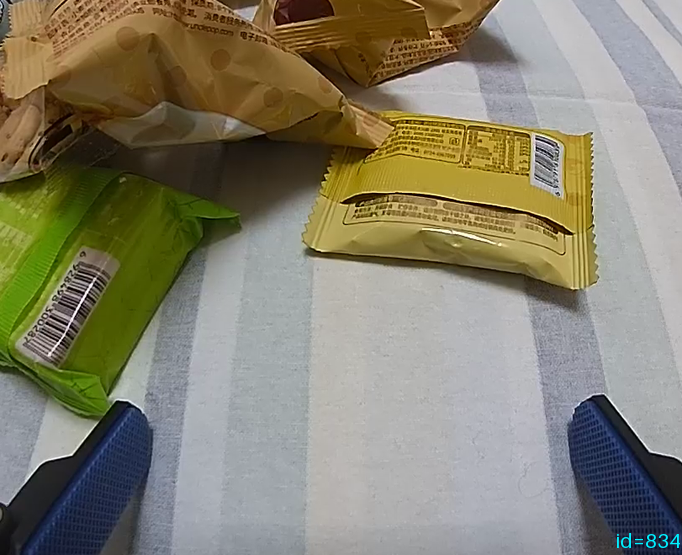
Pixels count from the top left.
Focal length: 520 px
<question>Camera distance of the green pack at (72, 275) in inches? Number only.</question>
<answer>4.3</answer>
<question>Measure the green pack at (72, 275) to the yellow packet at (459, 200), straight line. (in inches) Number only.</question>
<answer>3.8</answer>
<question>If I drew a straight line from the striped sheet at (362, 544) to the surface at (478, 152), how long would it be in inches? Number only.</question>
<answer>4.1</answer>
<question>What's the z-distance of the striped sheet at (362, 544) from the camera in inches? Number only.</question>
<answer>3.8</answer>
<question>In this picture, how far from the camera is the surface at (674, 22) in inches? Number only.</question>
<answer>8.3</answer>
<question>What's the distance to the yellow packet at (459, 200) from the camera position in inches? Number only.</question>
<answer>5.1</answer>
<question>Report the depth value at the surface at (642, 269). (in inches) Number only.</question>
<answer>5.1</answer>
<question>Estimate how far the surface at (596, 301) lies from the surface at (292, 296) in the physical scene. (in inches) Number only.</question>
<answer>3.1</answer>
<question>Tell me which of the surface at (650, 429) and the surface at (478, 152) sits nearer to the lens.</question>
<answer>surface at (650, 429)</answer>
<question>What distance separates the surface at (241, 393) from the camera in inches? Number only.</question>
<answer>4.6</answer>
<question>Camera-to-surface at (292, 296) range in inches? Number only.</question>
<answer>5.1</answer>
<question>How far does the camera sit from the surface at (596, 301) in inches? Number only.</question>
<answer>4.9</answer>
